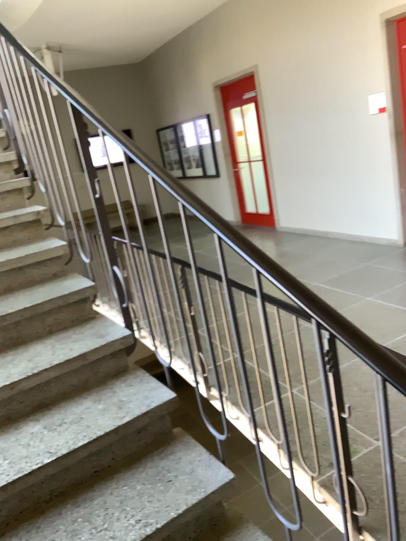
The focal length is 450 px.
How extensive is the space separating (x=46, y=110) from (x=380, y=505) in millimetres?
2094

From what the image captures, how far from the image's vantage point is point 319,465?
77.9 inches

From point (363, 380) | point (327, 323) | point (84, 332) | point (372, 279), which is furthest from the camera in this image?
point (372, 279)

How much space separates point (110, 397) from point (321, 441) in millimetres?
960

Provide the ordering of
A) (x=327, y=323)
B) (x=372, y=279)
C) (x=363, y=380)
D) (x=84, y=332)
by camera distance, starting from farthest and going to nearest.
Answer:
(x=372, y=279) > (x=363, y=380) > (x=84, y=332) > (x=327, y=323)

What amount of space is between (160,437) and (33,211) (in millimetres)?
1483

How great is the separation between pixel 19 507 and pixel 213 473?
1.96ft

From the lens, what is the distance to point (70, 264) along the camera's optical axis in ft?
7.45

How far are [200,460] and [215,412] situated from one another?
1.64 metres

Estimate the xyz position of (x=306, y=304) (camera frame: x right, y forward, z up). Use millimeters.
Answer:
(228, 990, -87)

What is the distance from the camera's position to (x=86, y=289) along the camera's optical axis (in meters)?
2.04

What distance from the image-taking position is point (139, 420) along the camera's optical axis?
5.03 ft

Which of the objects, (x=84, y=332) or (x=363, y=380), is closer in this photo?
(x=84, y=332)

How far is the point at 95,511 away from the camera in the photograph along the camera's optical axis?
1.34 meters

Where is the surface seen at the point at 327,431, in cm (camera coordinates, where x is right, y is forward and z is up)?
(51, 185, -68)

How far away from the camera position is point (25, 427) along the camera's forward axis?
1.55 m

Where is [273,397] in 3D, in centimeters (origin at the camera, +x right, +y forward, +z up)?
(30, 195, -57)

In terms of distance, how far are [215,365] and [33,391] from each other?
171cm

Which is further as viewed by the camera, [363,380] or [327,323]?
[363,380]

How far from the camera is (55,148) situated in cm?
201

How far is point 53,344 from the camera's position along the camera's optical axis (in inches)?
72.5

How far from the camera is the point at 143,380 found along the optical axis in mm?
1747
